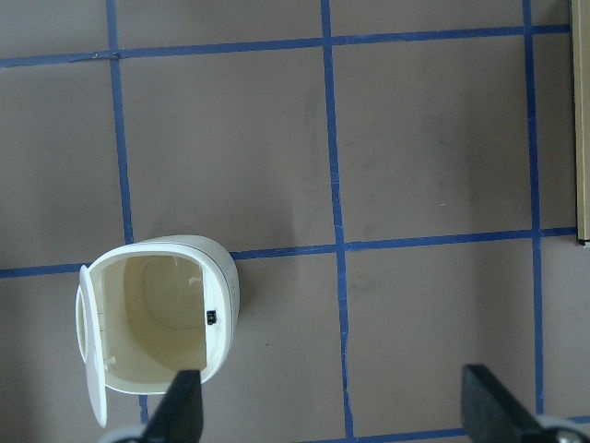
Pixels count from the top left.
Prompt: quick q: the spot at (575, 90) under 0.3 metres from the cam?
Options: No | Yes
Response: No

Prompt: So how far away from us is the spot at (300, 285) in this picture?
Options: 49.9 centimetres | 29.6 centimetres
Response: 49.9 centimetres

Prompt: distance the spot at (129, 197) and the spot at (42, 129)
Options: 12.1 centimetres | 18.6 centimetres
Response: 12.1 centimetres

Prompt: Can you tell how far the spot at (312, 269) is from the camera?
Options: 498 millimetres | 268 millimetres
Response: 498 millimetres

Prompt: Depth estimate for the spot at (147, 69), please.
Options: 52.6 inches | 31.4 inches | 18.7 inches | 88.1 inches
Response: 18.7 inches

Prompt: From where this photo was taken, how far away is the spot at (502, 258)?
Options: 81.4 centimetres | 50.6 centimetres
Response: 50.6 centimetres

